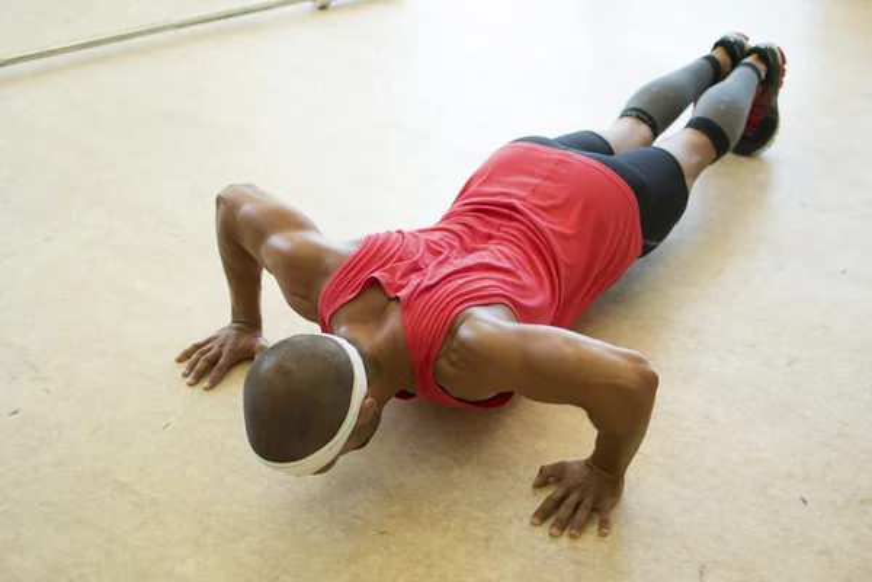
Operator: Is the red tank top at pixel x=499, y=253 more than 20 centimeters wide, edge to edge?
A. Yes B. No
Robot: A. Yes
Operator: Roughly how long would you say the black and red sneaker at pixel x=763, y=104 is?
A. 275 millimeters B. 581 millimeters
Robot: A. 275 millimeters
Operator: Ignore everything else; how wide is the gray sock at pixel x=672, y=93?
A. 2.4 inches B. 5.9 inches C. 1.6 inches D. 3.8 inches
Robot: D. 3.8 inches
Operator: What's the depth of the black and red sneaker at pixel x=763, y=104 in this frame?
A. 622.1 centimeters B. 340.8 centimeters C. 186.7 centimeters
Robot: B. 340.8 centimeters
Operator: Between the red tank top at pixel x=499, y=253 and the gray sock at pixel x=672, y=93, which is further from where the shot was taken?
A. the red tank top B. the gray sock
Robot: B. the gray sock
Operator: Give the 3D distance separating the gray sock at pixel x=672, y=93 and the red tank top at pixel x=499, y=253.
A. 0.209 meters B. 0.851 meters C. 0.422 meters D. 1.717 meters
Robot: B. 0.851 meters
